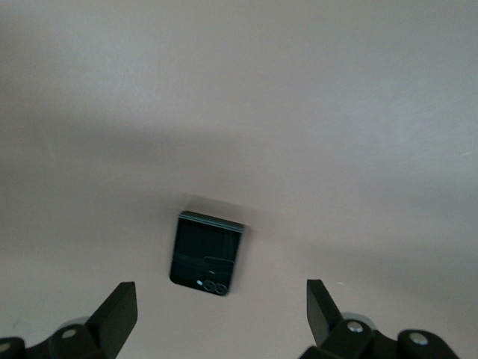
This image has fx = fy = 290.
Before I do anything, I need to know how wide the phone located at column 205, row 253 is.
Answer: Approximately 0.068 meters
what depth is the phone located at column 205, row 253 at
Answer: Approximately 0.311 meters
